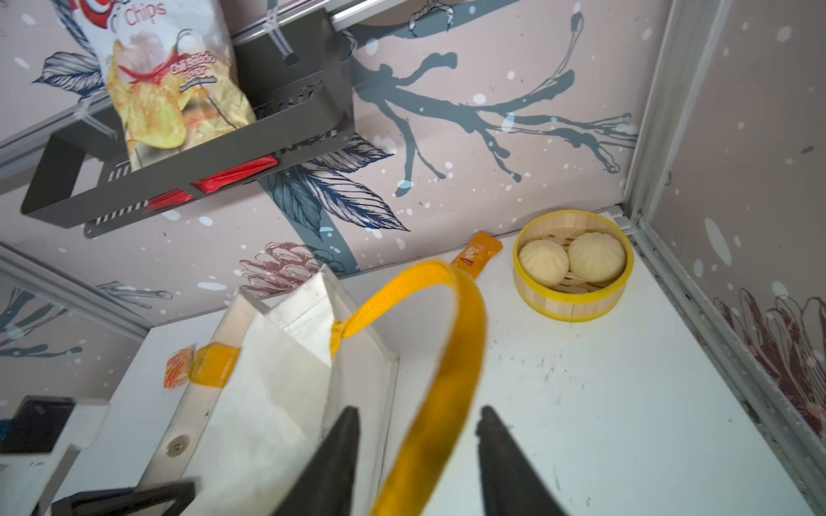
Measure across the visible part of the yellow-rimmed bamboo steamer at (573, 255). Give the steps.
Actual size: about 17.7 cm
Opposite edges: (552, 318), (589, 212)
Apparent size = sqrt((589 - 552)^2 + (318 - 212)^2) = 112 px
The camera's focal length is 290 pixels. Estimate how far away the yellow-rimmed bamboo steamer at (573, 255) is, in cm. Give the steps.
Depth = focal length * actual size / apparent size = 290 * 17.7 / 112 = 45.8 cm
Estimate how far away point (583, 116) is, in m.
0.488
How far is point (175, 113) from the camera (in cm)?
29.4
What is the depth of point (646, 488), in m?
0.316
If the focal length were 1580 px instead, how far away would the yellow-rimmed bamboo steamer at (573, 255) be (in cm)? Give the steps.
Depth = focal length * actual size / apparent size = 1580 * 17.7 / 112 = 249.7 cm
